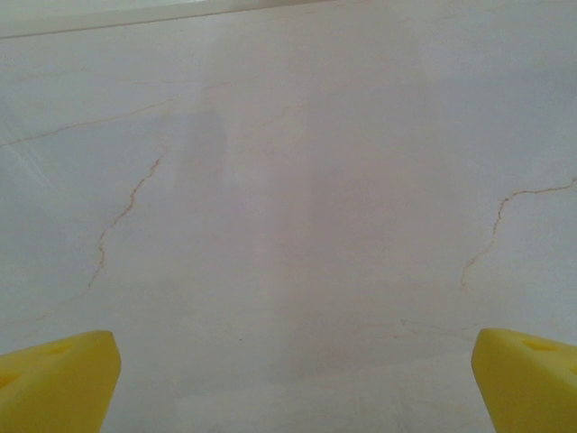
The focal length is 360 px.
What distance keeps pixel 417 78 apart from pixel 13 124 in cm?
31.4

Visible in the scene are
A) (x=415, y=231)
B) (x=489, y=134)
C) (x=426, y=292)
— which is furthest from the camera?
(x=489, y=134)

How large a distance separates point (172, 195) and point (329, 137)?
10.7 centimetres

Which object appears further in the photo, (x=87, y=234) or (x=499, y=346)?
(x=87, y=234)

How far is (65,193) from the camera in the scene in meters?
0.218

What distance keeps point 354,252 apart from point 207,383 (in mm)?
90

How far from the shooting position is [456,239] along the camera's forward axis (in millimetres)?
180

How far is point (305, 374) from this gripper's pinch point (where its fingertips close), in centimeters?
5.9

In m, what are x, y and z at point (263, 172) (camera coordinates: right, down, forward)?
(-0.016, -0.026, 0.218)

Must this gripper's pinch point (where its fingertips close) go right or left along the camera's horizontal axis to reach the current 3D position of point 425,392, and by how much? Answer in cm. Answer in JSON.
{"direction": "right", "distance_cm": 5.2}

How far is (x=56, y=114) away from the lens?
273 millimetres

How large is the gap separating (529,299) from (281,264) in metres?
0.114

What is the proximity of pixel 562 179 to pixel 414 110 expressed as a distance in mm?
99

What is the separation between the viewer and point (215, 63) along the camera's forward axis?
0.999ft

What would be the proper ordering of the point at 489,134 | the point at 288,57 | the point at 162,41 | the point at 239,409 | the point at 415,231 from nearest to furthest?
the point at 239,409, the point at 415,231, the point at 489,134, the point at 288,57, the point at 162,41

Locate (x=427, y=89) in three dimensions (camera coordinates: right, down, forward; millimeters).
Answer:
(103, -94, 262)

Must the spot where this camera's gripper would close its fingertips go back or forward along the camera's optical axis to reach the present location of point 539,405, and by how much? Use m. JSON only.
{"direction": "back", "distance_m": 0.023}

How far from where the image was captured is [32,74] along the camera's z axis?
0.316m

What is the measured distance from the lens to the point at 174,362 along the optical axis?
0.150m

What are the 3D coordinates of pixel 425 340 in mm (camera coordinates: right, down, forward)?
(58, 53, 149)

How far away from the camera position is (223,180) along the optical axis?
216mm

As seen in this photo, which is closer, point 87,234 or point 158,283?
point 158,283

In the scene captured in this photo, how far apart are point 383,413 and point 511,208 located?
0.421 feet

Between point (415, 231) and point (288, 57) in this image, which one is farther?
point (288, 57)

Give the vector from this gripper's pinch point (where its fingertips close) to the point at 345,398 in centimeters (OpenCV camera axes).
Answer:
(2.1, 3.6, 4.4)

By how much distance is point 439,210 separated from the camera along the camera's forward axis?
192mm

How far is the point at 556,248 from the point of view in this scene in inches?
6.82
